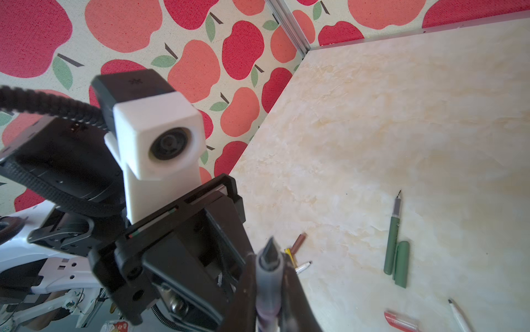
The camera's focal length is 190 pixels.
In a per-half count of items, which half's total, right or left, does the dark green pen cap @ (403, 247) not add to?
Left.
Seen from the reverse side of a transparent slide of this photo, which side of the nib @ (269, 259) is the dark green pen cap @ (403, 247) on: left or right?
Left.
